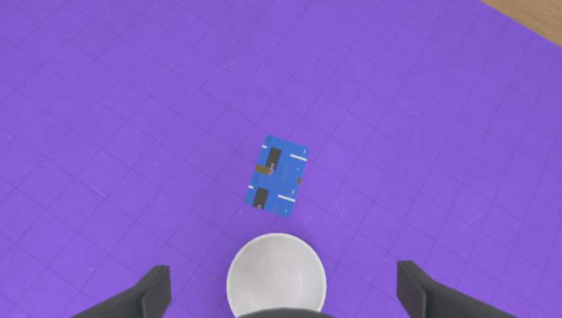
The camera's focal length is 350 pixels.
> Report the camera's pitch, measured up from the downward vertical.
19 degrees
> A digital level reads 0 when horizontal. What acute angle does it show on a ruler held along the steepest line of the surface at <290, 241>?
54 degrees
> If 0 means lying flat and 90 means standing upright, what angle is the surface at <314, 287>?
48 degrees
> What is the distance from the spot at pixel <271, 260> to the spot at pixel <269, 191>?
74 millimeters
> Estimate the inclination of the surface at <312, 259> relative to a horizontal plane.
54 degrees
